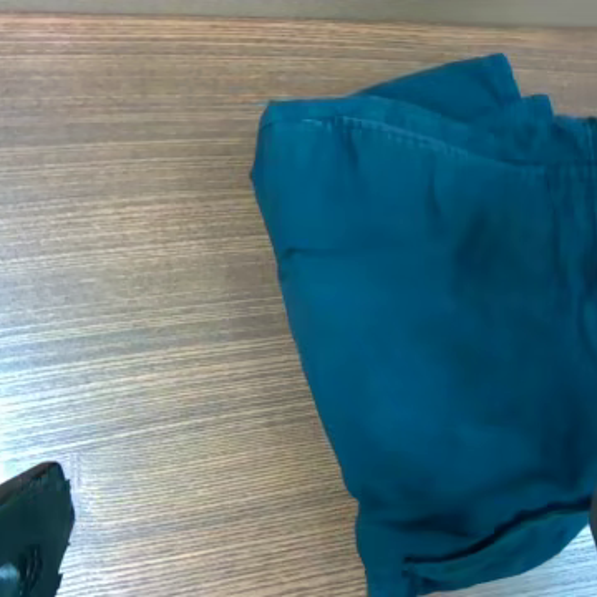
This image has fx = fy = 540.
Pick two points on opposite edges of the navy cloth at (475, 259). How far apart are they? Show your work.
Real size ≈ 32.3 cm
Endpoints: (425, 71), (555, 553)
Size in pixels = √((555 - 425)² + (553 - 71)²) = 499 px
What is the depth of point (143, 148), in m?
0.344
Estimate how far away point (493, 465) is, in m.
0.292
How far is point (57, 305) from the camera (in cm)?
30.9
